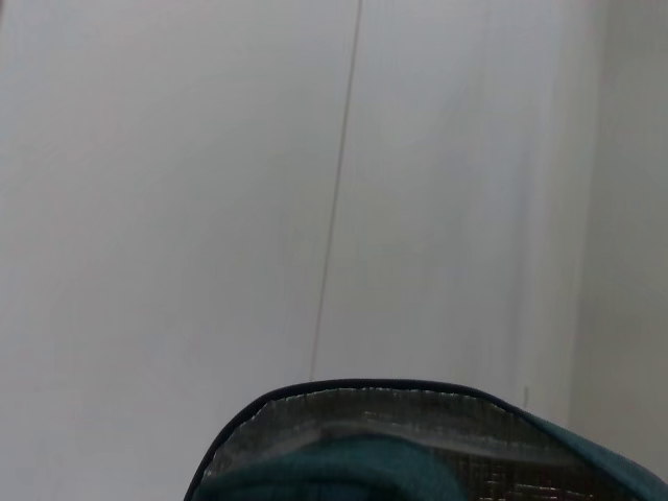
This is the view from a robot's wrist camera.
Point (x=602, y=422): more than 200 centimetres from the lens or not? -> no
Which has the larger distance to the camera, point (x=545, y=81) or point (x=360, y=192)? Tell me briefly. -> Point (x=545, y=81) sits farther back.
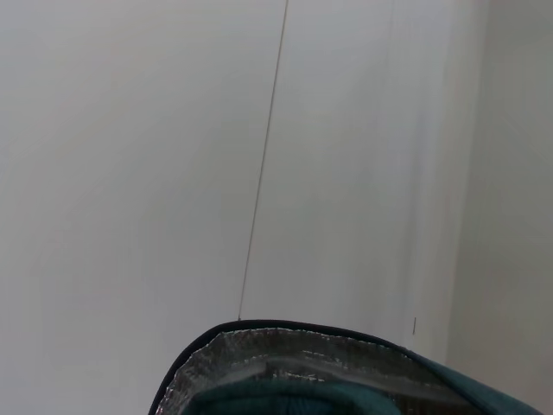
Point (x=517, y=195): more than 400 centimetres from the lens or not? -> no
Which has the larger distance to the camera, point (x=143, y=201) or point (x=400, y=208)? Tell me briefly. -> Point (x=400, y=208) sits farther back.
